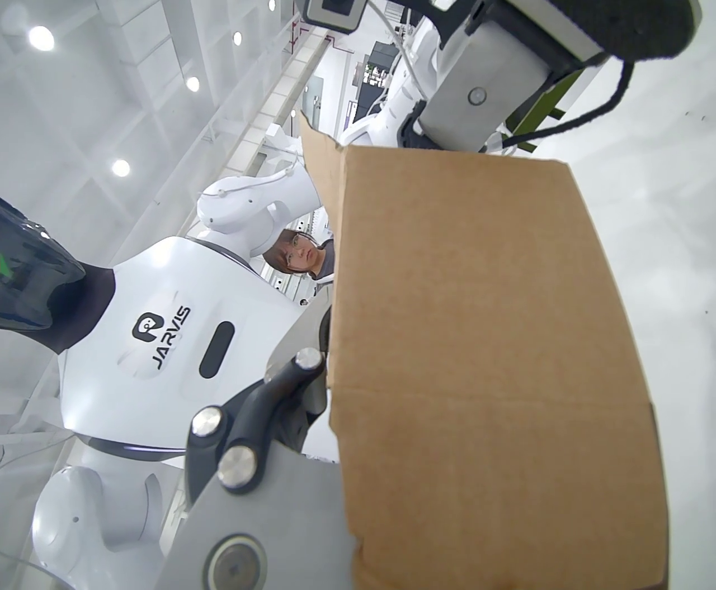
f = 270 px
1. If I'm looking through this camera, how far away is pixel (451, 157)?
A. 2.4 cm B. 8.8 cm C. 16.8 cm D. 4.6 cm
B
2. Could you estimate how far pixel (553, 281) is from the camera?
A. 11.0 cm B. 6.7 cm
B
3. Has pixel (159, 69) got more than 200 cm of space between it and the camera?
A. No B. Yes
B
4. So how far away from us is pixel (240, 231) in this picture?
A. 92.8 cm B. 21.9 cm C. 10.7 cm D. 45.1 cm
D
